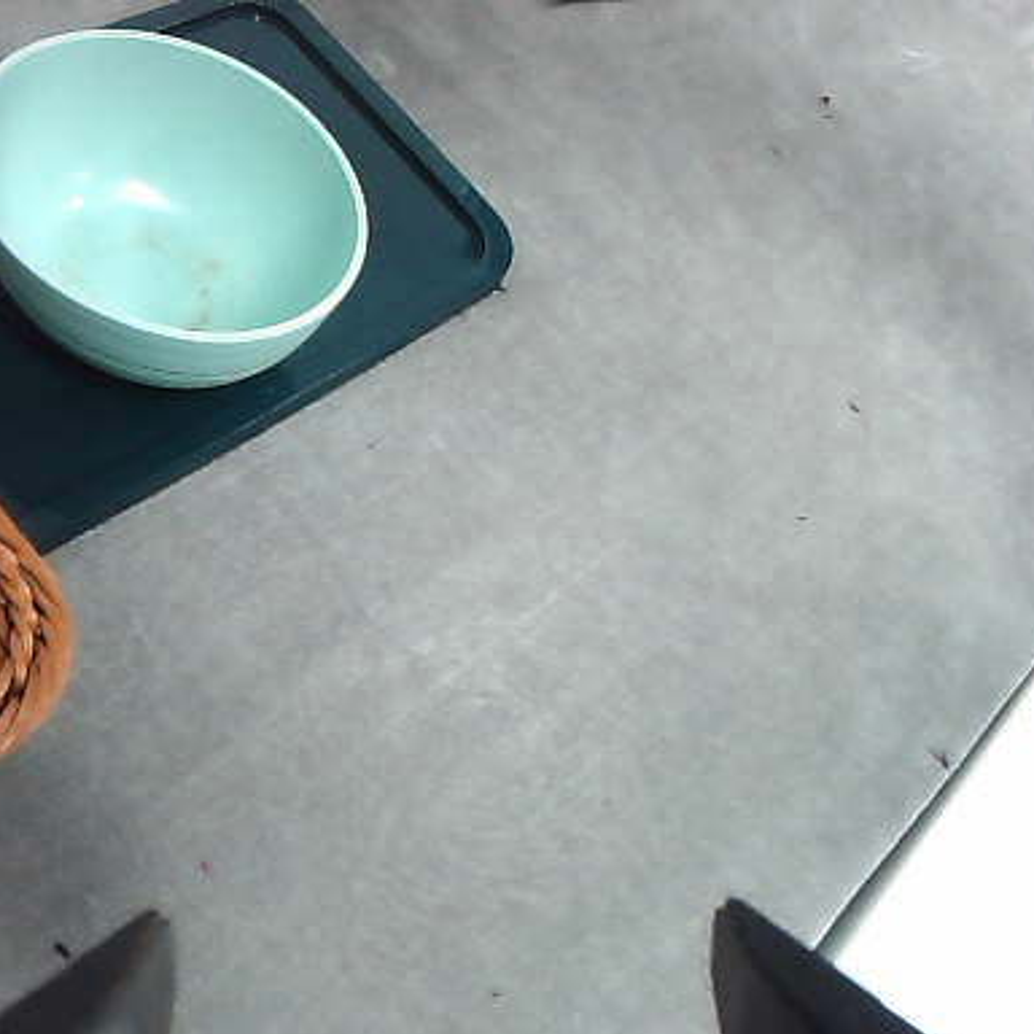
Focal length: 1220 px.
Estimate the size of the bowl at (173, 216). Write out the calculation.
Actual size ≈ 12.1 cm
Edges: (12, 56), (300, 344)
Apparent size = √((300 − 12)² + (344 − 56)²) = 407 px
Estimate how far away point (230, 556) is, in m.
0.390
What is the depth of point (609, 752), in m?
0.409
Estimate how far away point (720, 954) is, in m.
0.118
